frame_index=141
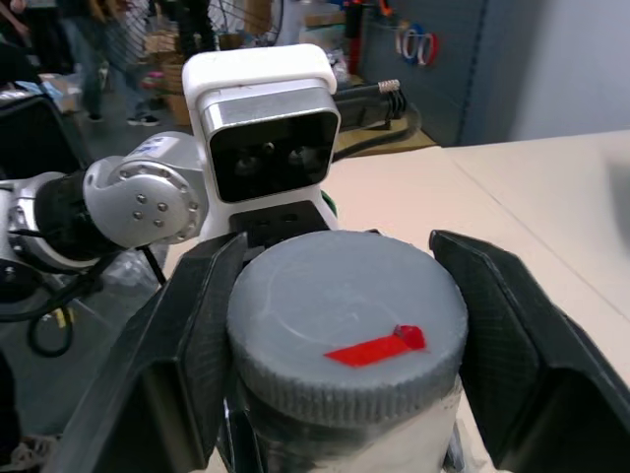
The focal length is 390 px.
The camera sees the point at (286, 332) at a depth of seven centimetres.
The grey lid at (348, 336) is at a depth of seven centimetres.
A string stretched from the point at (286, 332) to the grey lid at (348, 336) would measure one centimetre.
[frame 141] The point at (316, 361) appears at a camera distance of seven centimetres.
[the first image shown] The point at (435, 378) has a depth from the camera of six centimetres.
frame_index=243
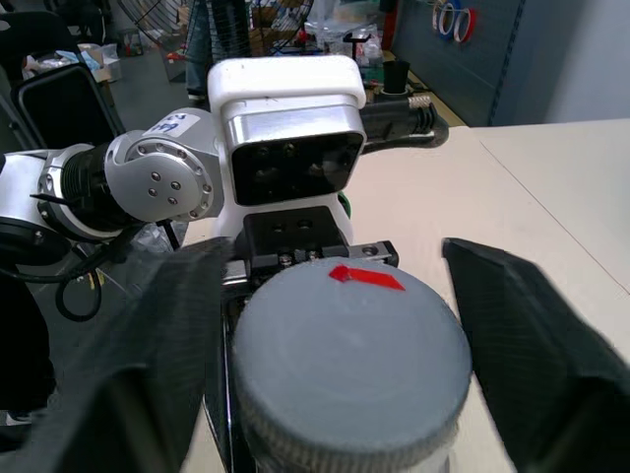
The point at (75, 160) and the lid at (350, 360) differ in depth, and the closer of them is the lid at (350, 360).
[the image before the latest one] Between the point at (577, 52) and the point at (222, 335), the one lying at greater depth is the point at (577, 52).
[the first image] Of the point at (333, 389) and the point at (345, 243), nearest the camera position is the point at (333, 389).
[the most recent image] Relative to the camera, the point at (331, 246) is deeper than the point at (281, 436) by seven centimetres.
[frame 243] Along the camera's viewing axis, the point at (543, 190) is forty-seven centimetres out.
